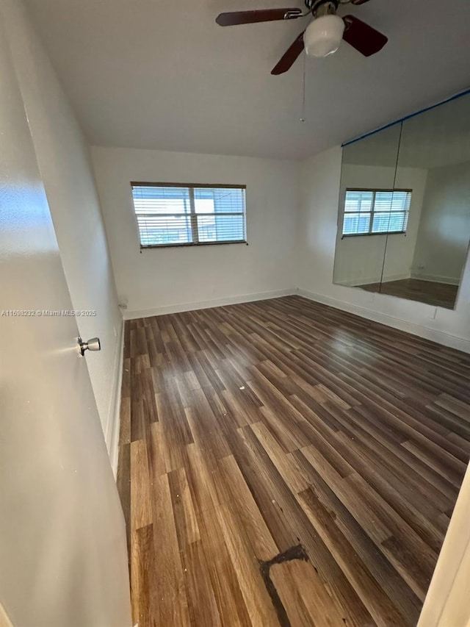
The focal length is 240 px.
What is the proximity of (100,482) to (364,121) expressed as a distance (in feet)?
13.9

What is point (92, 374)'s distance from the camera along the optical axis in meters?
1.34

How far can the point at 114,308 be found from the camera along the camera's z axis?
311cm

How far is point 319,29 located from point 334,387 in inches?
94.8

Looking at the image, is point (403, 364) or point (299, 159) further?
point (299, 159)

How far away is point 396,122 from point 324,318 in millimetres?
2669

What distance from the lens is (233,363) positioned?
2.56 metres

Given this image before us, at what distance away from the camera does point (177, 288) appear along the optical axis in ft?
14.2

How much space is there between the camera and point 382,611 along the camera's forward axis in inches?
34.3

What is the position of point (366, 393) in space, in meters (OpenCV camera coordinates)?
(1.09, 0.67, 2.02)

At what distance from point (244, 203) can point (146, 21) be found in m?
2.98

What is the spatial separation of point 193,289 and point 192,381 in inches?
96.4

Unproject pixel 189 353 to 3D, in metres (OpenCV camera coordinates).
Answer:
(-0.53, 0.47, 2.81)

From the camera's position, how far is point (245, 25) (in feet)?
5.19

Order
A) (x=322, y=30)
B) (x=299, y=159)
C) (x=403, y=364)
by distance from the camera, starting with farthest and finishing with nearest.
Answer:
(x=299, y=159), (x=403, y=364), (x=322, y=30)

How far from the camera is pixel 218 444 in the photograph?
5.15 ft

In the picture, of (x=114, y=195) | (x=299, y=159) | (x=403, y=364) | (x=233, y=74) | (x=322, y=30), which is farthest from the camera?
(x=299, y=159)

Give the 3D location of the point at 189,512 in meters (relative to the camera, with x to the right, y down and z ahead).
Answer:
(-0.22, 0.98, 1.19)

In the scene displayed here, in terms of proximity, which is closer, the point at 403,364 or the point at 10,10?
the point at 10,10

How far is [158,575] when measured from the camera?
38.4 inches

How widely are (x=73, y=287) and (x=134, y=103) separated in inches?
87.5

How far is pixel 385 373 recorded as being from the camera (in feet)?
7.60
